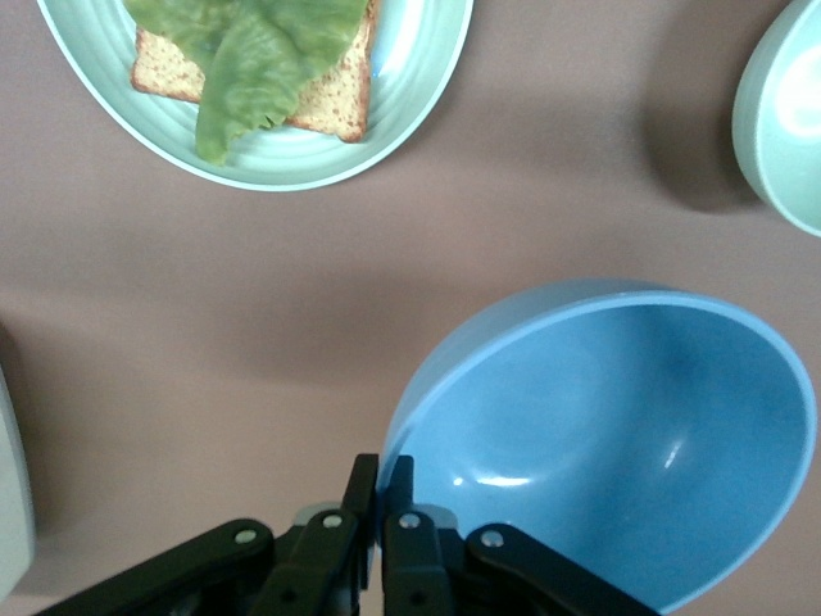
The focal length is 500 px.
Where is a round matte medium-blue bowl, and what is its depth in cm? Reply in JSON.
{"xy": [625, 420], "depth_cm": 19.2}
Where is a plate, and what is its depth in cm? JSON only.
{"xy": [420, 35], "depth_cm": 24.7}
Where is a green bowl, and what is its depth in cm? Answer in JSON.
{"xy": [776, 114], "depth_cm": 26.1}
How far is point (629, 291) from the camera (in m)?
0.122
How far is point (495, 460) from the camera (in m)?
0.201
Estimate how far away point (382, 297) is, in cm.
31.7
